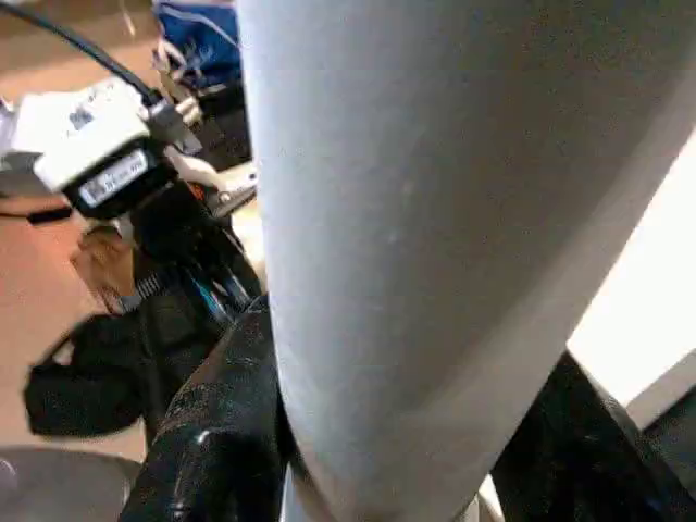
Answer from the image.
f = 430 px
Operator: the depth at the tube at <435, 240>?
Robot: I'd estimate 1.9 in.
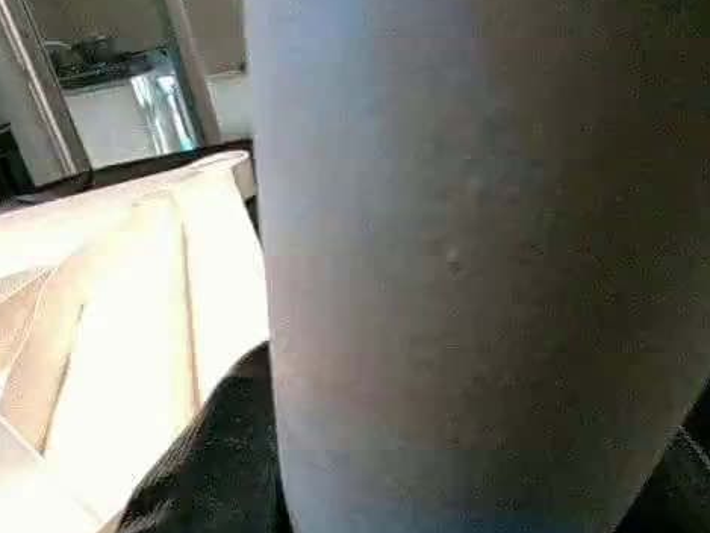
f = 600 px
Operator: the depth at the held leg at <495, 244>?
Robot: I'd estimate 1.8 in.
